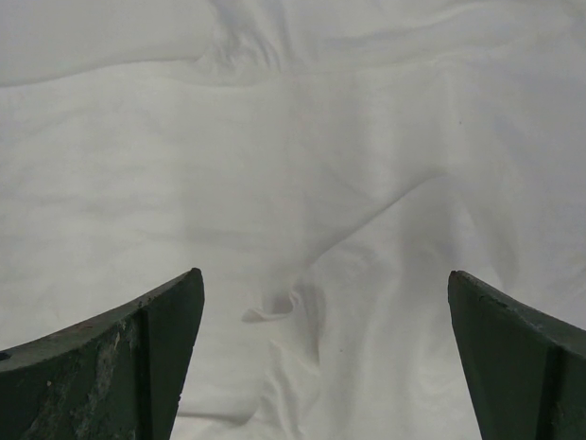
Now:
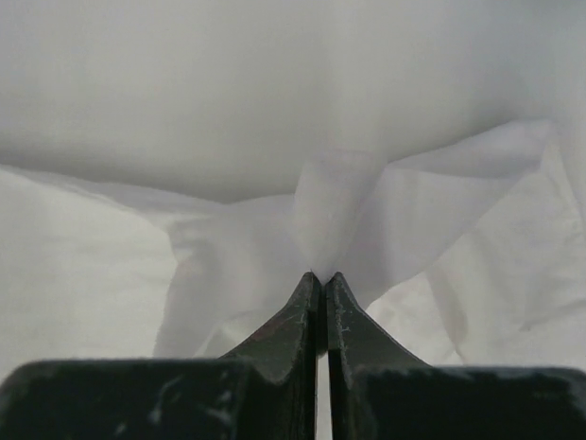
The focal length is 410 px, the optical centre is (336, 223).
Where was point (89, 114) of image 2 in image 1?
[88, 60]
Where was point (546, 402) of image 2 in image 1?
on the gripper
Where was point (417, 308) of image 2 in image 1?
[457, 249]
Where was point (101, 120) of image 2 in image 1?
[101, 66]
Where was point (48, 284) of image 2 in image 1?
[50, 246]
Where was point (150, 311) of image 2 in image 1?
[156, 270]
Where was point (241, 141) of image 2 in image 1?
[249, 73]
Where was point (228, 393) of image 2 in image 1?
on the gripper
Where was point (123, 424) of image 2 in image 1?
on the gripper
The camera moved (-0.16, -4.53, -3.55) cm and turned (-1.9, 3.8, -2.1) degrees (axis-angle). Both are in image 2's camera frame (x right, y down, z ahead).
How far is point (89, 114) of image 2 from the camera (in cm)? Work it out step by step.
In image 1: (88, 60)
Lens distortion: small
Without the rotation = (88, 60) rotated by (1.9, -3.8, 2.1) degrees = (52, 26)
Shift in y = 26 - 114 = -88 px
Pixels from centre = 26 - 223 = -197 px
Depth = (focal length * move down - pixels from centre * move ahead) / shift = (410 * (-4.53) - (-197) * (-3.55)) / (-88) = (-1857.3 - 699.35) / (-88) = -2556.65 / (-88) = 29.1 cm
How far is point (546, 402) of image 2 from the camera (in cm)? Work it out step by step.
In image 1: it moves with the camera, so can't triangulate
Depth ~ 3.2 cm
